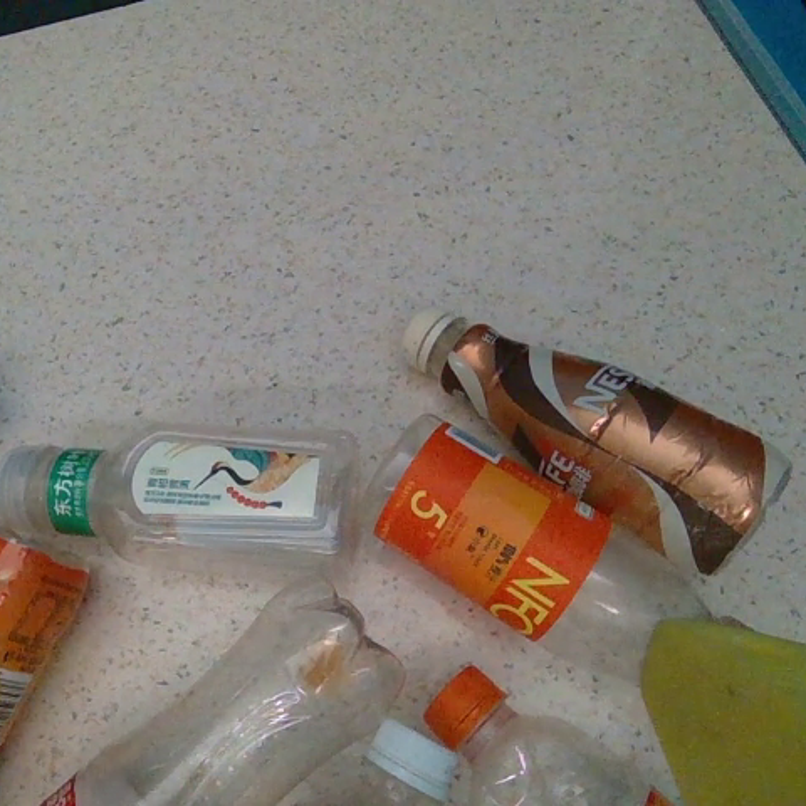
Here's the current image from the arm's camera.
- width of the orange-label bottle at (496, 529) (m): 0.07
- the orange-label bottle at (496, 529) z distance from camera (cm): 24
